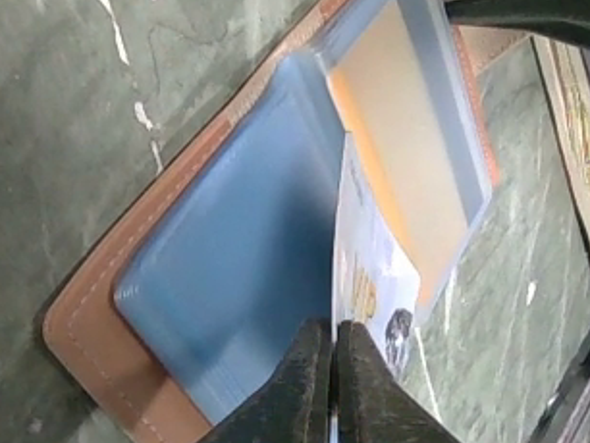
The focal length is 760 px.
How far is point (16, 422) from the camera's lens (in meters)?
0.133

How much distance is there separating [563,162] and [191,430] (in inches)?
9.58

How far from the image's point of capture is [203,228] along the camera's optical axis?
0.155 metres

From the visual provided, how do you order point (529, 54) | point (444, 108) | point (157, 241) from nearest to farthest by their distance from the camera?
point (157, 241), point (444, 108), point (529, 54)

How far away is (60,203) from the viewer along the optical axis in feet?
0.443

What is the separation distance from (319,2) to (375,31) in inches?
0.63

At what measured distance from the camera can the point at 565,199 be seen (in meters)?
0.349

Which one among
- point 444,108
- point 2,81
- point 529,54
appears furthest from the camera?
point 529,54

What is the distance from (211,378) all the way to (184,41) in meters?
0.070

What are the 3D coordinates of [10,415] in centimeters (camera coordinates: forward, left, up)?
(13.2, 4.9, -3.3)

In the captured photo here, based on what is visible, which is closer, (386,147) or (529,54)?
(386,147)

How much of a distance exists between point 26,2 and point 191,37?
0.121 ft

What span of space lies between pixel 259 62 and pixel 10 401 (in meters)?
0.088

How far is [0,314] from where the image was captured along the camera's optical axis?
12.8 centimetres

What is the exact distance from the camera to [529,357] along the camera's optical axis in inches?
13.21

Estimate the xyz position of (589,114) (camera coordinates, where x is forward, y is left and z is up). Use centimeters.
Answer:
(31.1, -12.4, 4.5)

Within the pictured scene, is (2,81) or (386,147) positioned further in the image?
(386,147)

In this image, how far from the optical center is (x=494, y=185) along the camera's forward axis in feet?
0.927

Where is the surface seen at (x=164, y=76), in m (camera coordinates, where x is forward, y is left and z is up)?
(0.151, 0.025, 0.028)

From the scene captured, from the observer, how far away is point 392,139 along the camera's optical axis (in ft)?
0.657

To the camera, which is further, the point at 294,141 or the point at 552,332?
the point at 552,332

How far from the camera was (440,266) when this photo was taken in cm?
23.4
